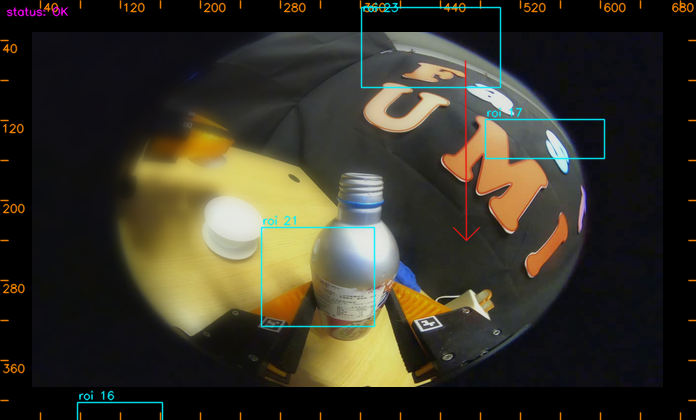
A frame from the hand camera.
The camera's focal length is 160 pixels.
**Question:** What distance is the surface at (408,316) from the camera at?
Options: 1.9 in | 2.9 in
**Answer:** 2.9 in

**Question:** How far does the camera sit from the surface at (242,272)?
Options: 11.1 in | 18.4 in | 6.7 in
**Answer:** 6.7 in

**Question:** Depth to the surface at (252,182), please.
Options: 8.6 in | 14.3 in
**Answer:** 14.3 in

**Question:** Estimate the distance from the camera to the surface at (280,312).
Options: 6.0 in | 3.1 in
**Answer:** 3.1 in

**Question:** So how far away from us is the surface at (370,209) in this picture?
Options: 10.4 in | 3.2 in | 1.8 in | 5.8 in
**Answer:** 3.2 in

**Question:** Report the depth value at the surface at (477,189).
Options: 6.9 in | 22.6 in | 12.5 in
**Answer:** 12.5 in

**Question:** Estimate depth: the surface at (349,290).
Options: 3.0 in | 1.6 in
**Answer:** 3.0 in

